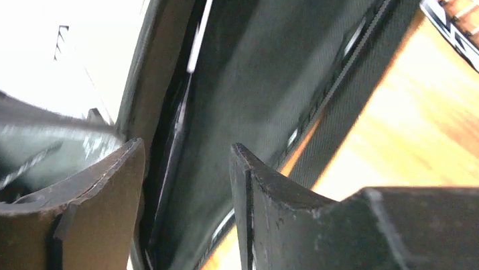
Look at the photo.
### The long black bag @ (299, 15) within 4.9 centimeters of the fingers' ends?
no

